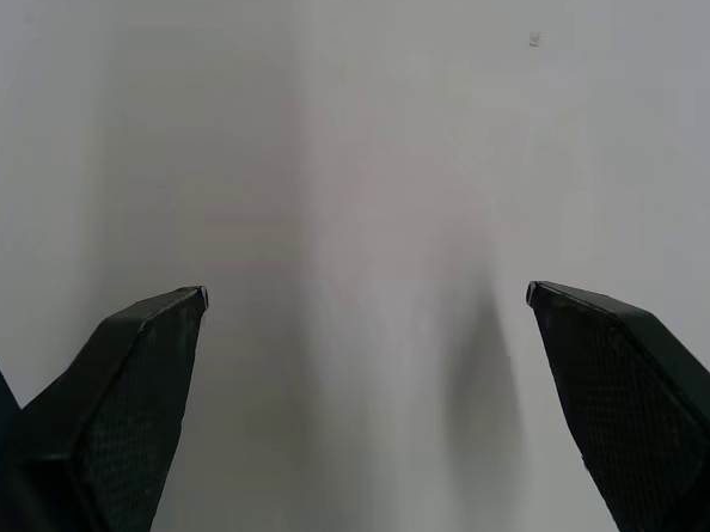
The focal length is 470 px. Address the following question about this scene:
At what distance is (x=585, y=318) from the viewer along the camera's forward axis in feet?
0.265

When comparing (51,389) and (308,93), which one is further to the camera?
(308,93)

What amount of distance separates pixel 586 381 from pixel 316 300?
0.065 meters

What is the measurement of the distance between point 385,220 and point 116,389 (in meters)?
0.082

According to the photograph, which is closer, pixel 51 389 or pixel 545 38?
pixel 51 389

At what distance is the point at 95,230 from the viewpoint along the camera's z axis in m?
0.122

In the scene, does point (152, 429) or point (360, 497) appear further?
point (360, 497)

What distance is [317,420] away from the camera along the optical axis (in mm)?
114

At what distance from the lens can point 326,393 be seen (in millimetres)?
116

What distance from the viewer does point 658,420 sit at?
64 mm

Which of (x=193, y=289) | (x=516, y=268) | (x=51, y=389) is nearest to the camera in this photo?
(x=51, y=389)

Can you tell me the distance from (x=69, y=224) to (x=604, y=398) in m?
0.127

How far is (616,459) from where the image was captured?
0.071 m

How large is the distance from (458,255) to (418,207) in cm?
1.7

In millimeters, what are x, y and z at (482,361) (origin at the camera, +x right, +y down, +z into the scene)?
(32, 24, 119)

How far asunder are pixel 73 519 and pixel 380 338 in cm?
7.6

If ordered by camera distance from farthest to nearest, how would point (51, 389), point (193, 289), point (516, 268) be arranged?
point (516, 268), point (193, 289), point (51, 389)

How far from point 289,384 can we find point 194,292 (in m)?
0.034

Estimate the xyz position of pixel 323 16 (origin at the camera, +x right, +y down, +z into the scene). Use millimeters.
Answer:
(-10, -78, 145)

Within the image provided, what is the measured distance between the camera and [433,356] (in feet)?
0.391

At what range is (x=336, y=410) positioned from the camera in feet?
0.377

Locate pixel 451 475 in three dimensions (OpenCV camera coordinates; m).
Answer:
(0.023, 0.050, 0.113)

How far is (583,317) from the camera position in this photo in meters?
0.081
